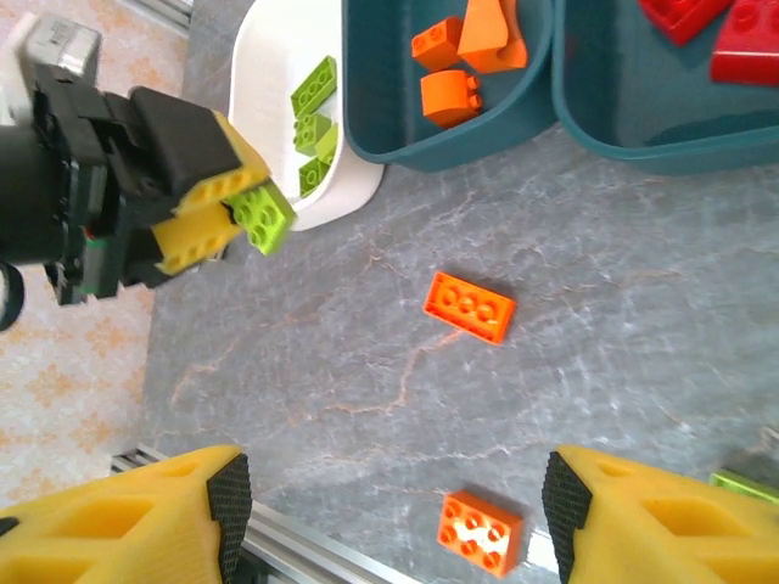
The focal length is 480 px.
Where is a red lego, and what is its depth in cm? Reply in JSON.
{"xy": [672, 21], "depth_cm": 25.9}
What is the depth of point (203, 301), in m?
0.600
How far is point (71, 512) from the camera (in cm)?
6.6
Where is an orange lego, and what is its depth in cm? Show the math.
Pixel: (464, 304)
Opposite edges: (461, 327), (477, 286)
Size in pixels = √((477 − 461)² + (327 − 286)²) = 44 px
Actual size ≈ 3.1 cm
Depth = focal length × actual size ÷ size in pixels = 480 × 3.1 ÷ 44 = 33.8 cm
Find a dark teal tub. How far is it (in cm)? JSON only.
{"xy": [387, 128], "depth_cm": 38.8}
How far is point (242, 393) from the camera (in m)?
0.518
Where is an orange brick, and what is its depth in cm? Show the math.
Pixel: (433, 48)
Opposite edges: (431, 28), (452, 64)
Size in pixels = √((452 − 431)² + (64 − 28)²) = 42 px
Actual size ≈ 3.1 cm
Depth = focal length × actual size ÷ size in pixels = 480 × 3.1 ÷ 42 = 35.4 cm
